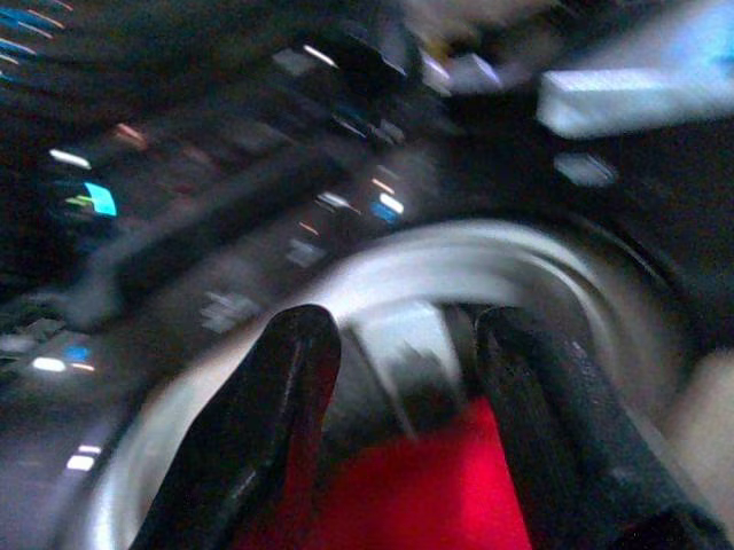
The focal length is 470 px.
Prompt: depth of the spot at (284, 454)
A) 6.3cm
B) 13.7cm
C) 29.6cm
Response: A)

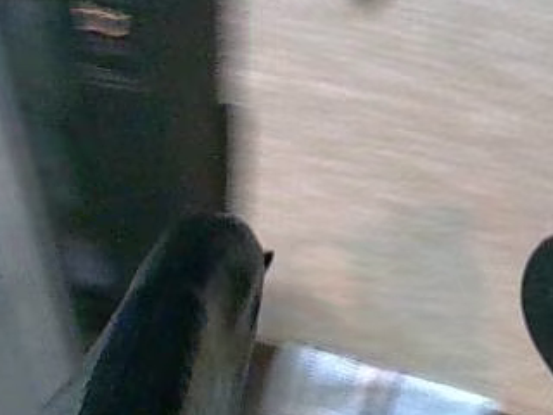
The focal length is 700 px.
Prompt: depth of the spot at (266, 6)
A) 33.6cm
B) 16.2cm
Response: A)

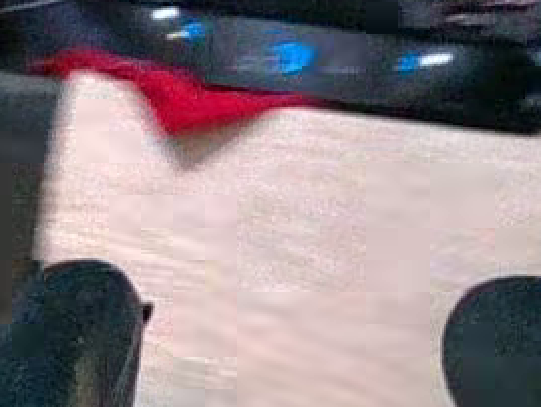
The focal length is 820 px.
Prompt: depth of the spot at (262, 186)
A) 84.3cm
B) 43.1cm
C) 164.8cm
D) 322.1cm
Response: B)

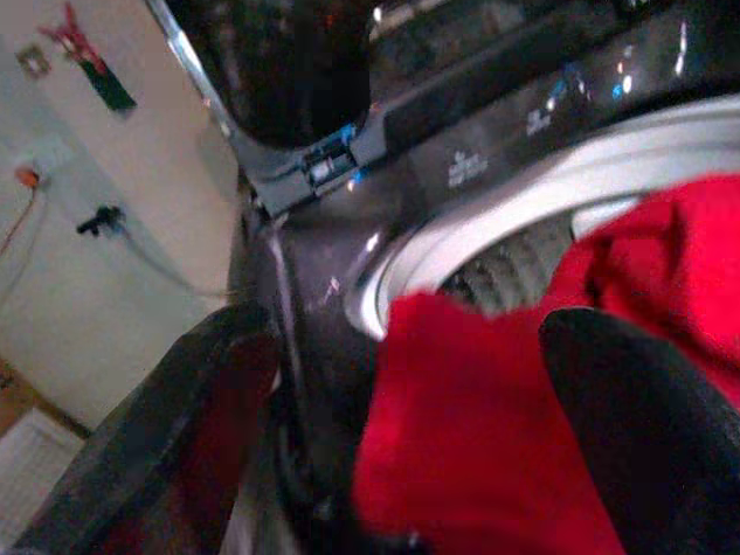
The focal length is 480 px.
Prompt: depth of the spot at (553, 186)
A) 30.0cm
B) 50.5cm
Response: B)

